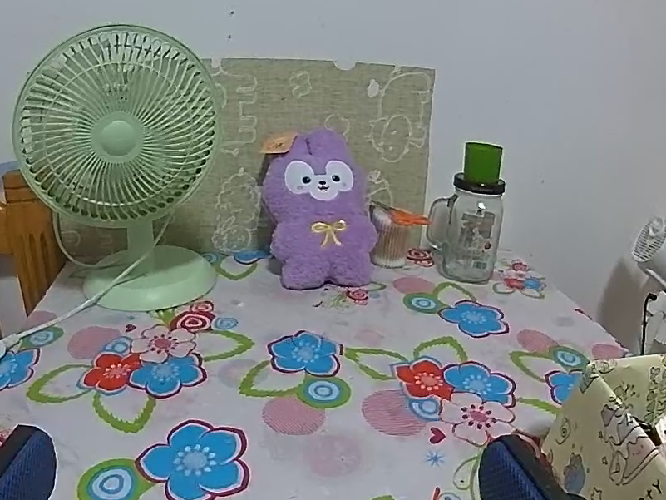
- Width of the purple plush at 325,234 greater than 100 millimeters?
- Yes.
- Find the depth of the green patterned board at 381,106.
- About 70.4 centimeters.
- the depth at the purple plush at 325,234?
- About 63.1 centimeters.
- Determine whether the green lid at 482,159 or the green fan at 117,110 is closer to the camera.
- The green fan.
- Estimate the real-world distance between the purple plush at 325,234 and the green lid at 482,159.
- About 23.1 centimeters.
